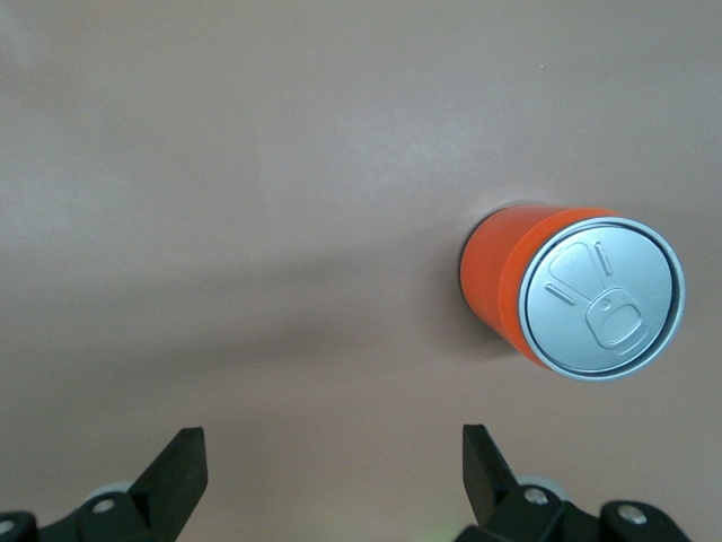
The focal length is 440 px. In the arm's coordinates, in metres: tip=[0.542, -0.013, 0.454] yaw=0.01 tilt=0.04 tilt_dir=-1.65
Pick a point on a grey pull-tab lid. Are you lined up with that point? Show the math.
Grey pull-tab lid: at (602, 288)
Going straight down, the gripper lands at: (354, 265)
Error right in the image: about 0.244 m
Error up in the image: about 0.002 m
Image right, in the arm's axes = (cos(yaw), sin(yaw)) = (cos(0.01), sin(0.01)) = (1.000, 0.010)
Image up, in the arm's axes = (-sin(yaw), cos(yaw)) = (-0.010, 1.000)
Move = error right * image right + error up * image up = 0.244 * (1.000, 0.010) + 0.002 * (-0.010, 1.000) = (0.244, 0.004) m
Target = tip + move = (0.542, -0.013) + (0.244, 0.004) = (0.786, -0.009) m
Length of the move = sqrt(0.244^2 + 0.004^2) = 0.244 m
Lined up (within 0.02 m)? 0.244 >= 0.02, so no
